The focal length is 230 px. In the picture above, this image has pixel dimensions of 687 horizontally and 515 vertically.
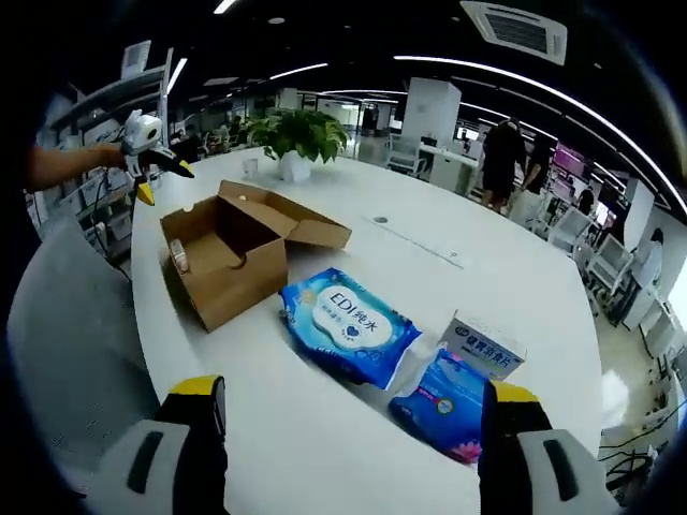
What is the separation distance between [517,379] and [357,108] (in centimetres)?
656.6

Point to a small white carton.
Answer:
[483,349]

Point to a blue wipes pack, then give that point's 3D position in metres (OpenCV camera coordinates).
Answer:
(349,320), at (-0.005, 0.055, 0.279)

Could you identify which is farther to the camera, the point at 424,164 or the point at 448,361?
the point at 424,164

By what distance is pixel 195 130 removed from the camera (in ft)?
13.039

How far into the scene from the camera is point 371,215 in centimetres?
61.1

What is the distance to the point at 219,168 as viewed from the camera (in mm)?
1002

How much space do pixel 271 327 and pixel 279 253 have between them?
106 mm

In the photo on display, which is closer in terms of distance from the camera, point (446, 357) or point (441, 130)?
point (446, 357)

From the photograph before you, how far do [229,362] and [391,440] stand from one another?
214 millimetres

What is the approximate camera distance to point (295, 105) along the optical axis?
16.255 feet

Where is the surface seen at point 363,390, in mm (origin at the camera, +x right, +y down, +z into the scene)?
(12, 133, 241)

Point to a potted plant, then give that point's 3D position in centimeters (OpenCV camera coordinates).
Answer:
(295,131), at (-19.9, -50.0, 65.1)

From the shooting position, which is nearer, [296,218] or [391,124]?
[296,218]

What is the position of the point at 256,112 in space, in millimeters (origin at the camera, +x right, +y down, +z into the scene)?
(-2702, -4562, 4654)

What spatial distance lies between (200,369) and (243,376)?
0.063 metres

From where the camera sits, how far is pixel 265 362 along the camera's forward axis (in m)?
0.253

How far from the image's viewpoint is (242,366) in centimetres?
24.2

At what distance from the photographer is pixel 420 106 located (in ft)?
13.657

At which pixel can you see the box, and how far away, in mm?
[231,252], 413 mm

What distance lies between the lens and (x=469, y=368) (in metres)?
0.207
